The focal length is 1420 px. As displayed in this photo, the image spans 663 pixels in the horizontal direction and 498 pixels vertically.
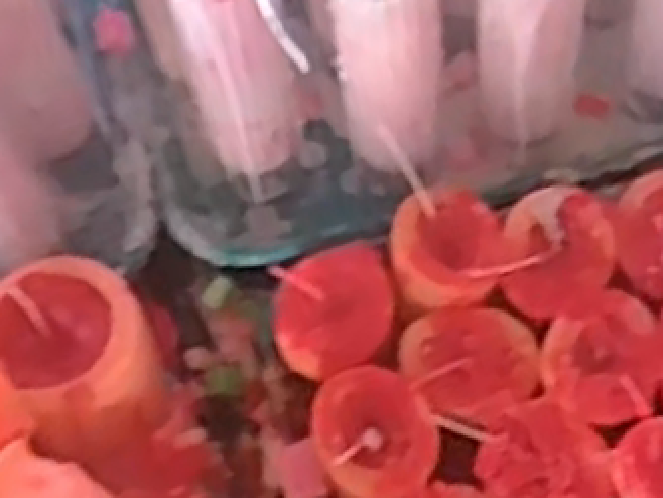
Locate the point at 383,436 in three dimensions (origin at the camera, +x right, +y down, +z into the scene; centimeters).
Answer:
(2.0, 7.2, 55.3)

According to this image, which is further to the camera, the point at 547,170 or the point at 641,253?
the point at 547,170

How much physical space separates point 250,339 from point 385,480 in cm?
11.5

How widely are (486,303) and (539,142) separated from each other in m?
0.087

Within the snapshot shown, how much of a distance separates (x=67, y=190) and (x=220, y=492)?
158mm

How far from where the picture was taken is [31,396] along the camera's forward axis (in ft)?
1.753

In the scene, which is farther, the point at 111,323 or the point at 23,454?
the point at 111,323

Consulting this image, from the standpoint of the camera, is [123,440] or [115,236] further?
[115,236]

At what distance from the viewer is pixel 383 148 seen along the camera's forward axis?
0.580 meters

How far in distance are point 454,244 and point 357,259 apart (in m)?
0.040

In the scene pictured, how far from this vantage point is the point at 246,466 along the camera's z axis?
596 millimetres

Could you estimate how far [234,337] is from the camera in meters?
0.627

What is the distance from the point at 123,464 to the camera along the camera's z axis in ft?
1.881

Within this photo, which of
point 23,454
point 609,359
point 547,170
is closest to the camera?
point 23,454

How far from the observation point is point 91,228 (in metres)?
0.650

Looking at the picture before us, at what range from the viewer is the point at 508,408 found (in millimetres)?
547

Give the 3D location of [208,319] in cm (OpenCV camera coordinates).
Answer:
(-5.4, 3.1, 63.1)

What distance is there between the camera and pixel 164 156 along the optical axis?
64.2 cm

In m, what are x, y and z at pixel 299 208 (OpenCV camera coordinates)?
(-0.015, -0.018, 0.649)

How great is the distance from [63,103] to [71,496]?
19.3 centimetres

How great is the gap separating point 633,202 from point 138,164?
0.724 feet

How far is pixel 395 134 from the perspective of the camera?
571mm

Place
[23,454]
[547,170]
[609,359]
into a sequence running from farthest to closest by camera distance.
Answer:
[547,170], [609,359], [23,454]
